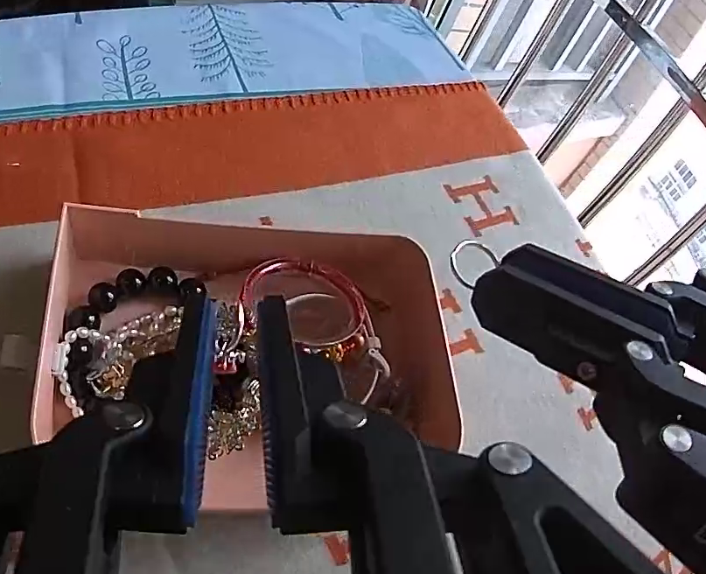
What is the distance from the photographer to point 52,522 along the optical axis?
5.8 cm

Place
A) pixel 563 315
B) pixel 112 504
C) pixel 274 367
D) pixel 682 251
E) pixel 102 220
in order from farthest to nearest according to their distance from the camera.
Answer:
pixel 682 251 → pixel 102 220 → pixel 563 315 → pixel 274 367 → pixel 112 504

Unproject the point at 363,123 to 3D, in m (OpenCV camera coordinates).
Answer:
(0.009, -0.114, 0.367)

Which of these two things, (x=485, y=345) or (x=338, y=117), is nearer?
(x=485, y=345)

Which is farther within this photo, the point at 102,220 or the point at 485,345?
the point at 485,345

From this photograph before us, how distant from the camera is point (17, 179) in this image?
25.5 cm

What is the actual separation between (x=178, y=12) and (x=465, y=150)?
0.824ft

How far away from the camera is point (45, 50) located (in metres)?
0.304

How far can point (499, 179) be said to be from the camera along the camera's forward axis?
0.389m

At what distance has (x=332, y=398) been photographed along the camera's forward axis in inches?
3.70

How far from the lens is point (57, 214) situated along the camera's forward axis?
0.256m

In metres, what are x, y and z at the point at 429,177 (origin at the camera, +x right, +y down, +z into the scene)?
(0.053, -0.073, 0.363)

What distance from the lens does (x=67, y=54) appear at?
31.0 centimetres

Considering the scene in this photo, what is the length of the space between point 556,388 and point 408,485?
27.5cm

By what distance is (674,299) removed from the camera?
0.138 m

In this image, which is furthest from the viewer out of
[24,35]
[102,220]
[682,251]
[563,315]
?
[682,251]

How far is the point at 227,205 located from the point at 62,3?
3.034 feet

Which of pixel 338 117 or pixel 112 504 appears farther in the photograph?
pixel 338 117

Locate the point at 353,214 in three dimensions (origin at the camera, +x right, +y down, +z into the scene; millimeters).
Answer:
(0, -44, 326)

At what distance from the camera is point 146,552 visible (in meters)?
0.203

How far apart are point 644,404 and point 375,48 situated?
0.394m

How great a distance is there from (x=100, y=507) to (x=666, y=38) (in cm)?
72.2

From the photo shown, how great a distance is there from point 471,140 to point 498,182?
1.59 inches
